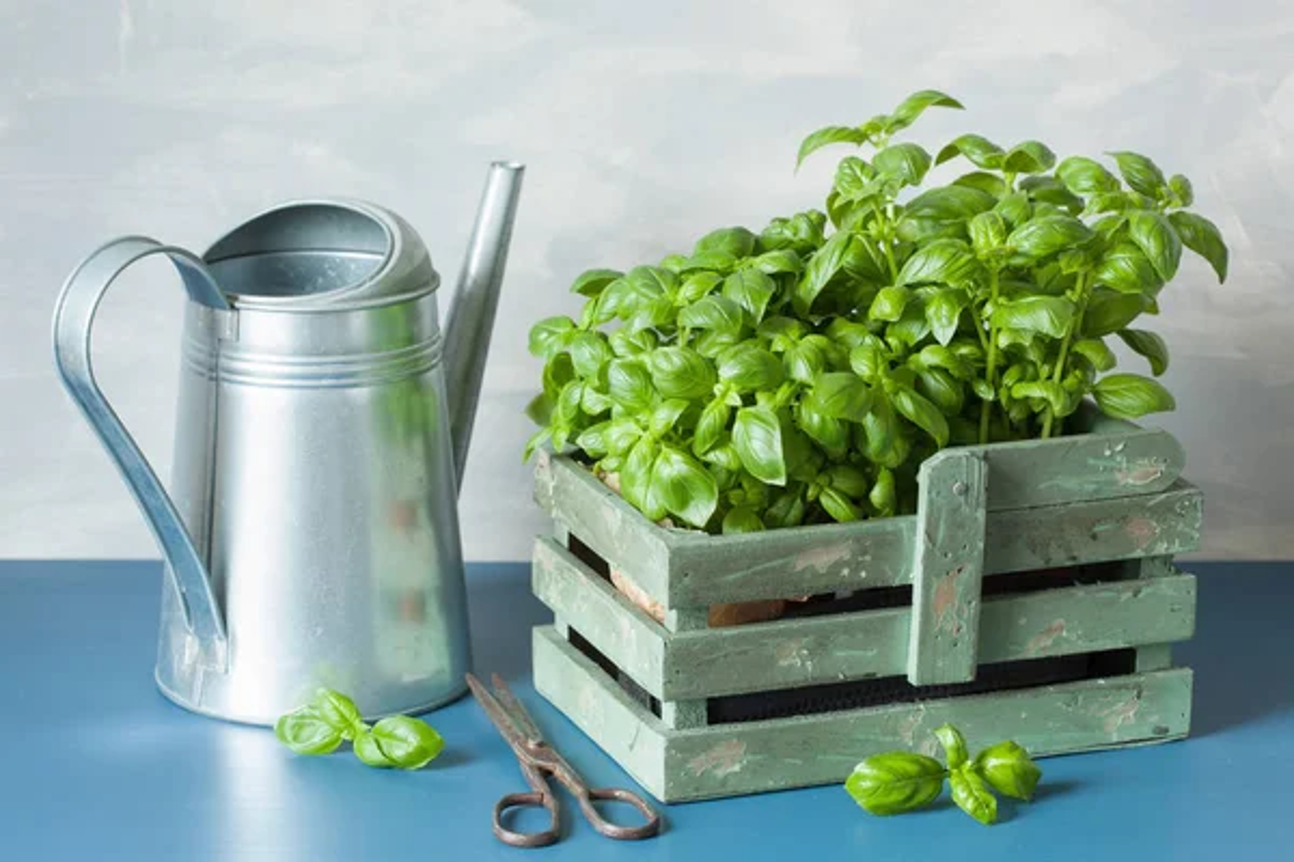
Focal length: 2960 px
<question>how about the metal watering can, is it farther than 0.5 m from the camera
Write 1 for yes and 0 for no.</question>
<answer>1</answer>
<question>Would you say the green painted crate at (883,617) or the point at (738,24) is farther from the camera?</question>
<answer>The point at (738,24)</answer>
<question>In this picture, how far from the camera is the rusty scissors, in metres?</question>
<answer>1.23 m</answer>
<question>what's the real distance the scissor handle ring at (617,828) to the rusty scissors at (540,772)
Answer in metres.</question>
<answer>0.06 m</answer>
